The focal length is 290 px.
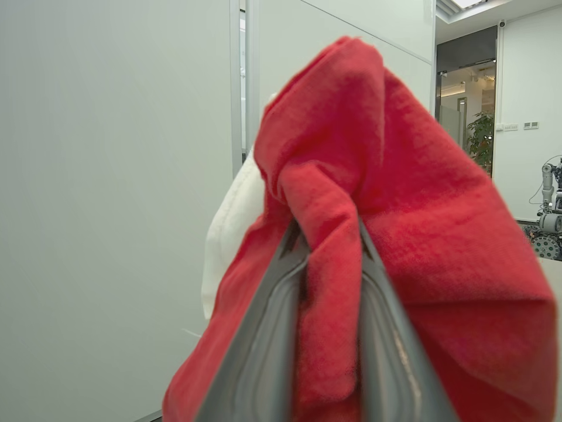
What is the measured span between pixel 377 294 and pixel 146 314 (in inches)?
31.24

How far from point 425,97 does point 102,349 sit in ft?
5.08

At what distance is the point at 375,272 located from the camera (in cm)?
7.0

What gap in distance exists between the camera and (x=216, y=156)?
790 mm

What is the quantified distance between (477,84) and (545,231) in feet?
9.09

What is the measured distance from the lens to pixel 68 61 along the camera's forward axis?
59.5 cm

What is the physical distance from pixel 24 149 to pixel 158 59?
1.079 ft

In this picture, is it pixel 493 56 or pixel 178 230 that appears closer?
pixel 178 230

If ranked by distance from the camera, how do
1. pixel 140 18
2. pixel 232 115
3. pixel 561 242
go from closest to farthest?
pixel 140 18
pixel 232 115
pixel 561 242

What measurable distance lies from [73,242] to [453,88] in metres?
5.02

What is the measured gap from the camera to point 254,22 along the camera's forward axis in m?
0.80

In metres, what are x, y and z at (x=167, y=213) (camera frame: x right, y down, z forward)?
(-0.274, 0.004, 0.740)

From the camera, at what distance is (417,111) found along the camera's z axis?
89mm

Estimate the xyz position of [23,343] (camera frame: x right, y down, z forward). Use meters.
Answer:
(-0.514, 0.264, 0.613)

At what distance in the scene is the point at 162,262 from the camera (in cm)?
74.7

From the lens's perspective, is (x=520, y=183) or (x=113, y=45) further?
(x=520, y=183)

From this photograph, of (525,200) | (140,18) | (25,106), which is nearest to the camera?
(25,106)

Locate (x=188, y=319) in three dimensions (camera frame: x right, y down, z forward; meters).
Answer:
(-0.243, 0.289, 0.800)

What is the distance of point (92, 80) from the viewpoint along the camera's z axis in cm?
62.3

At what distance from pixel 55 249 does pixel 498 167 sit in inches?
180.59

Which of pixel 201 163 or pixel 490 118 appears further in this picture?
pixel 490 118

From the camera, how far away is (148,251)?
0.73 meters

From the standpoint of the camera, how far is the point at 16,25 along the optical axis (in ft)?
1.78
